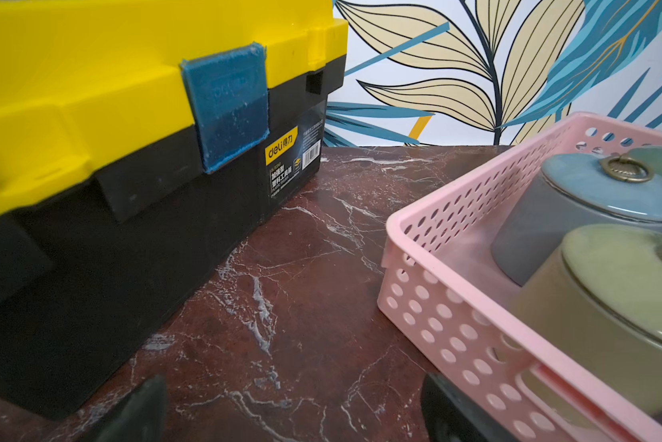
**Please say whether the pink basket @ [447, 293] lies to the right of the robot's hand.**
yes

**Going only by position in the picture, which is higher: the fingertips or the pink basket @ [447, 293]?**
the pink basket @ [447, 293]

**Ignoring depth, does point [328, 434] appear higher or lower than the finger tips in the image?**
lower

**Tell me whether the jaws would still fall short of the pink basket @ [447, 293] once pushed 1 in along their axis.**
yes

